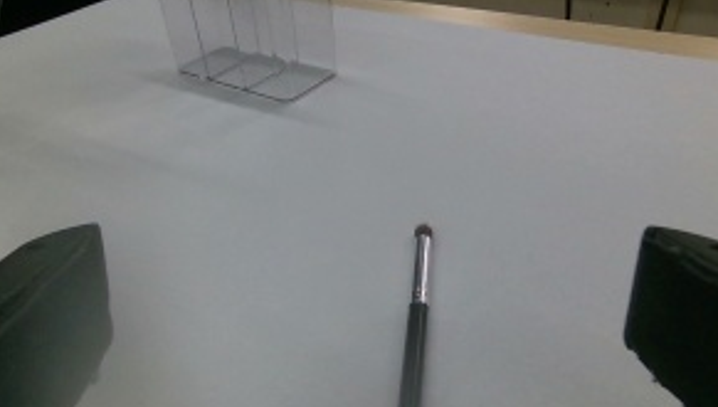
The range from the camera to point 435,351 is 19.8 centimeters.
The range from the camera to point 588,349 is 19.6 centimeters.
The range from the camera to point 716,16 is 132.4 centimeters.
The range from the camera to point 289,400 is 18.4 centimeters.
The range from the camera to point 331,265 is 23.8 centimeters.
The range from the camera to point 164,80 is 41.8 centimeters.
